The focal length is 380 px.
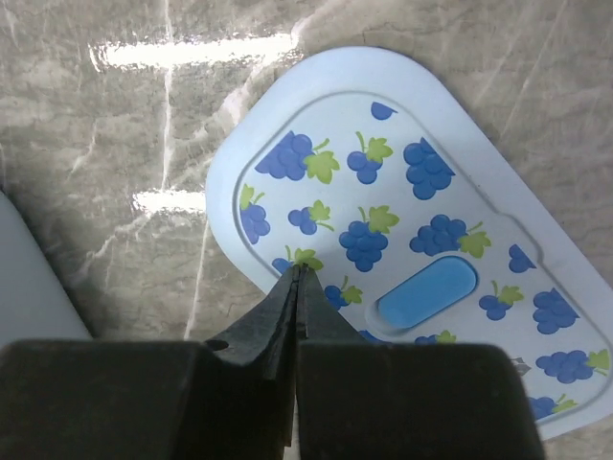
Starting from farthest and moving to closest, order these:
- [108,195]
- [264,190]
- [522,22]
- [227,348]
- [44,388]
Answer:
[108,195] > [264,190] > [522,22] > [227,348] > [44,388]

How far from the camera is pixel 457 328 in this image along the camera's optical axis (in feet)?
0.503

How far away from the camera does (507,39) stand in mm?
114

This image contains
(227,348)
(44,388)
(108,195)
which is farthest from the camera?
(108,195)

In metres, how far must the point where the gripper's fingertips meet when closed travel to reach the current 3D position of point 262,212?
0.029

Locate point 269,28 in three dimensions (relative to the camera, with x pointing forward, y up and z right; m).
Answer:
(0.125, 0.066, -0.015)

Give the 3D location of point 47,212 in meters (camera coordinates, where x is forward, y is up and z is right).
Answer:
(0.175, 0.007, -0.125)

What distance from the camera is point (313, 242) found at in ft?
0.484

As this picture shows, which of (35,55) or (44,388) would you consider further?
(35,55)

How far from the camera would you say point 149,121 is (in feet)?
0.480

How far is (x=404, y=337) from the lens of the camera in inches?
6.25

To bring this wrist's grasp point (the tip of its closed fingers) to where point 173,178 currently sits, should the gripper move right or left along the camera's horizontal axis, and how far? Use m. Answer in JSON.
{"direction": "left", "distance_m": 0.052}

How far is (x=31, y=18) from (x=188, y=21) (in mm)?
62

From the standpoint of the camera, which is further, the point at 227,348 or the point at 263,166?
the point at 263,166

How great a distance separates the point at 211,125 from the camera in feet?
0.468

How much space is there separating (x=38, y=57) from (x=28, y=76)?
1.0 centimetres

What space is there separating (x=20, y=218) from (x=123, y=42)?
0.102 meters

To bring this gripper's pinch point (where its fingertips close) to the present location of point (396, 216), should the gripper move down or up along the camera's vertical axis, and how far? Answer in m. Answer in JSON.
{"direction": "up", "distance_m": 0.023}

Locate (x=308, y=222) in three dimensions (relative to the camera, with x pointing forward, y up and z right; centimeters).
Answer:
(14.5, 0.2, -0.2)

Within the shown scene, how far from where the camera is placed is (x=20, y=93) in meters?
0.151

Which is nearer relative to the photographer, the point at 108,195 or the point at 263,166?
the point at 263,166

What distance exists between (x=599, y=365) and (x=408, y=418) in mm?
166

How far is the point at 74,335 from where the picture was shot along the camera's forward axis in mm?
189

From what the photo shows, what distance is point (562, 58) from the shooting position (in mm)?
114

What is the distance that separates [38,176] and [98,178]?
0.099ft

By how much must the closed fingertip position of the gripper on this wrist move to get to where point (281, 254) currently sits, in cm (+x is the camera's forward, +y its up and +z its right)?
(0.3, 0.8, -0.8)

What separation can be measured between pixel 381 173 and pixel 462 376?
106 mm
